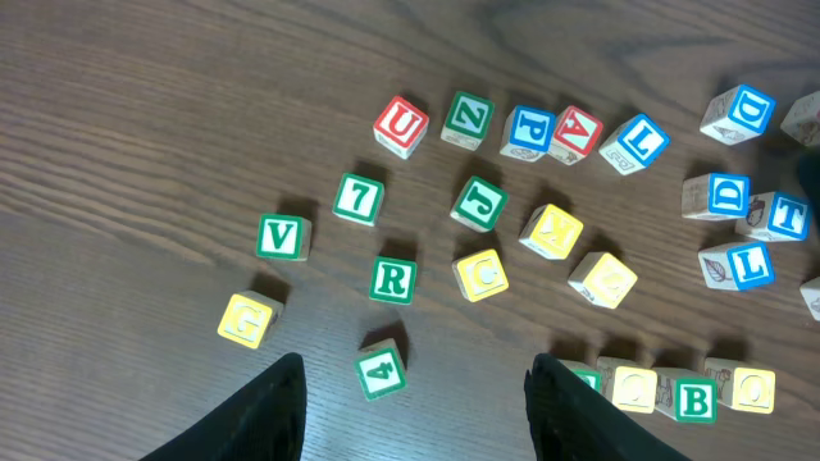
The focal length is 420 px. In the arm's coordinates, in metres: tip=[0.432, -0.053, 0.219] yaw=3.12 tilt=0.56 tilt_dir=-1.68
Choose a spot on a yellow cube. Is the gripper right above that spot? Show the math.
Yellow cube: at (479, 270)
Spot straight below the gripper: (395, 307)
Error right in the image ≈ 0.059 m
Error up in the image ≈ 0.025 m
Image right, in the arm's axes = (cos(yaw), sin(yaw)) = (cos(3.12), sin(3.12)) = (-1.000, 0.022)
Image up, in the arm's axes = (-sin(yaw), cos(yaw)) = (-0.022, -1.000)
Move = error right * image right + error up * image up = 0.059 * (-1.000, 0.022) + 0.025 * (-0.022, -1.000) = (-0.060, -0.024) m
Goal = tip + move = (0.432, -0.053) + (-0.060, -0.024) = (0.372, -0.077) m
Length of the move = sqrt((-0.060)^2 + (-0.024)^2) = 0.065 m
Lined up (within 0.02 m)? 0.065 >= 0.02, so no
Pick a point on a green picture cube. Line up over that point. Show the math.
Green picture cube: at (391, 282)
Spot straight below the gripper: (395, 307)
Error right in the image ≈ -0.002 m
Error up in the image ≈ 0.017 m
Image right, in the arm's axes = (cos(yaw), sin(yaw)) = (cos(3.12), sin(3.12)) = (-1.000, 0.022)
Image up, in the arm's axes = (-sin(yaw), cos(yaw)) = (-0.022, -1.000)
Move = error right * image right + error up * image up = -0.002 * (-1.000, 0.022) + 0.017 * (-0.022, -1.000) = (0.002, -0.017) m
Goal = tip + move = (0.432, -0.053) + (0.002, -0.017) = (0.434, -0.070) m
Length of the move = sqrt(0.002^2 + (-0.017)^2) = 0.017 m
Already lined up (within 0.02 m)? 0.017 < 0.02, so yes
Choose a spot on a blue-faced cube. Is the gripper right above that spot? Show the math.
Blue-faced cube: at (741, 109)
Spot straight below the gripper: (395, 307)
Error right in the image ≈ 0.255 m
Error up in the image ≈ 0.147 m
Image right, in the arm's axes = (cos(yaw), sin(yaw)) = (cos(3.12), sin(3.12)) = (-1.000, 0.022)
Image up, in the arm's axes = (-sin(yaw), cos(yaw)) = (-0.022, -1.000)
Move = error right * image right + error up * image up = 0.255 * (-1.000, 0.022) + 0.147 * (-0.022, -1.000) = (-0.258, -0.141) m
Goal = tip + move = (0.432, -0.053) + (-0.258, -0.141) = (0.174, -0.194) m
Length of the move = sqrt((-0.258)^2 + (-0.141)^2) = 0.294 m
Lined up (within 0.02 m)? 0.294 >= 0.02, so no
